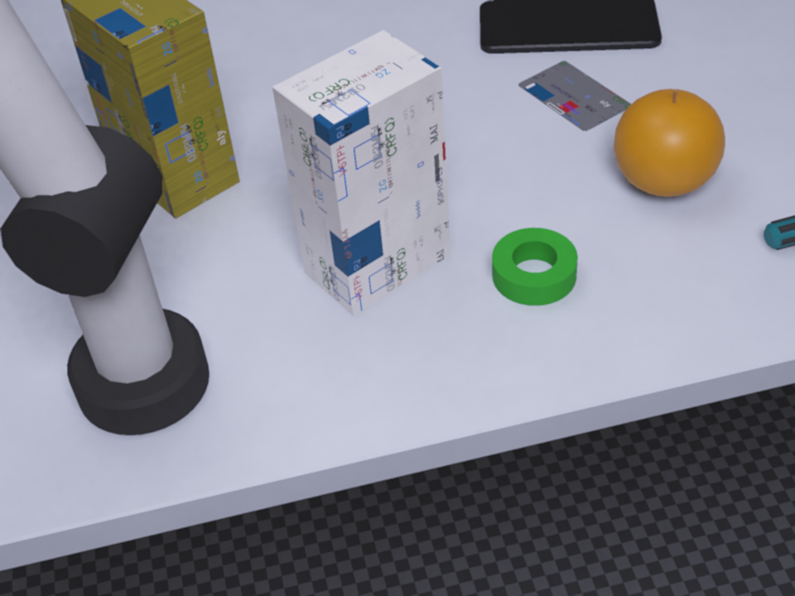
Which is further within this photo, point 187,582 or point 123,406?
point 187,582

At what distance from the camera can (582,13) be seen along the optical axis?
1064mm

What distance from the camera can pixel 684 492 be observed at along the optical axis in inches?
64.66

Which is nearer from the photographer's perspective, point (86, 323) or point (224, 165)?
point (86, 323)

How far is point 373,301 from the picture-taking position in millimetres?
839

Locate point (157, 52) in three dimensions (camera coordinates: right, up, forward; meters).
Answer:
(-0.167, 0.171, 0.822)

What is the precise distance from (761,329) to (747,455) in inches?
36.84

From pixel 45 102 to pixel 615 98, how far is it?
0.523 meters

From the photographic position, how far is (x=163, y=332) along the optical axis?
0.755 metres

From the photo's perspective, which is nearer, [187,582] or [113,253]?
[113,253]

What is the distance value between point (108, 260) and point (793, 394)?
4.384 feet

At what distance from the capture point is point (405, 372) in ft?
2.609

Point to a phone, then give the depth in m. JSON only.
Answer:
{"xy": [567, 26], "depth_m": 1.052}

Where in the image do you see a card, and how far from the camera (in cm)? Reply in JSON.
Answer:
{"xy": [575, 95], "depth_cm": 99.3}

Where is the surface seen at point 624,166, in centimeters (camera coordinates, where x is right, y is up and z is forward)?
(16.9, 9.8, 87.6)

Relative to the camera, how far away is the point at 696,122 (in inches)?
33.40

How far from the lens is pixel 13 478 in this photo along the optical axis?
0.755 m

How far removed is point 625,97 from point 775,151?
13.4cm

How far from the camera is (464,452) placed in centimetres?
76.9
